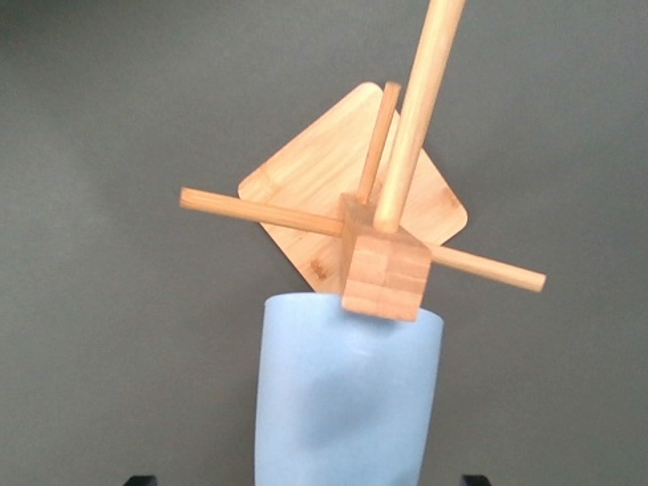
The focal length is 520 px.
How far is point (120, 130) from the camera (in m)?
0.475
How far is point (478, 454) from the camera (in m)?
0.566
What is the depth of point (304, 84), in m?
0.467
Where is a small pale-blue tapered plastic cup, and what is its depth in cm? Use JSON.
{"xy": [345, 377], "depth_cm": 18.5}
